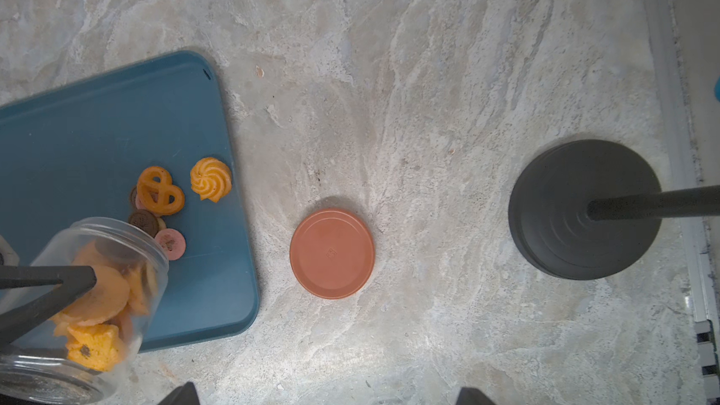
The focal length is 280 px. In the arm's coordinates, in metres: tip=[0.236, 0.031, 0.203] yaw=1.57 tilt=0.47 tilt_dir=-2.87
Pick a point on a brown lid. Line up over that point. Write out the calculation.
Brown lid: pixel (330, 245)
Spot straight below the gripper: (351, 292)
Gap right in the picture ≈ -0.020 m
Gap up in the picture ≈ 0.041 m
Picture right, in the arm's axes = (cos(yaw), sin(yaw)) = (cos(1.57), sin(1.57)) = (0.001, 1.000)
Picture up, in the arm's axes = (-sin(yaw), cos(yaw)) = (-1.000, 0.001)
Move = gap right × picture right + gap up × picture up = -0.020 × (0.001, 1.000) + 0.041 × (-1.000, 0.001) = (-0.041, -0.020) m
Target = tip + move = (0.236, 0.031) + (-0.041, -0.020) = (0.195, 0.011) m
Length of the move = √((-0.041)² + (-0.020)²) = 0.046 m
Already lined up (within 0.02 m)? 0.046 ≥ 0.02, so no
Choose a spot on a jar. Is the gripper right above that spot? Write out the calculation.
Jar: pixel (65, 365)
Spot straight below the gripper: (351, 292)
Gap right in the picture ≈ -0.172 m
Gap up in the picture ≈ -0.026 m
Picture right, in the arm's axes = (cos(yaw), sin(yaw)) = (cos(1.57), sin(1.57)) = (0.001, 1.000)
Picture up, in the arm's axes = (-sin(yaw), cos(yaw)) = (-1.000, 0.001)
Move = gap right × picture right + gap up × picture up = -0.172 × (0.001, 1.000) + (-0.026) × (-1.000, 0.001) = (0.026, -0.172) m
Target = tip + move = (0.236, 0.031) + (0.026, -0.172) = (0.262, -0.141) m
Length of the move = √(0.026² + (-0.172)²) = 0.174 m
Lined up (within 0.02 m)? 0.174 ≥ 0.02, so no
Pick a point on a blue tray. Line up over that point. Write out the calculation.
Blue tray: pixel (40, 164)
Spot straight below the gripper: (351, 292)
Gap right in the picture ≈ -0.346 m
Gap up in the picture ≈ 0.121 m
Picture right, in the arm's axes = (cos(yaw), sin(yaw)) = (cos(1.57), sin(1.57)) = (0.001, 1.000)
Picture up, in the arm's axes = (-sin(yaw), cos(yaw)) = (-1.000, 0.001)
Move = gap right × picture right + gap up × picture up = -0.346 × (0.001, 1.000) + 0.121 × (-1.000, 0.001) = (-0.121, -0.346) m
Target = tip + move = (0.236, 0.031) + (-0.121, -0.346) = (0.115, -0.315) m
Length of the move = √((-0.121)² + (-0.346)²) = 0.367 m
Already lined up (within 0.02 m)? 0.367 ≥ 0.02, so no
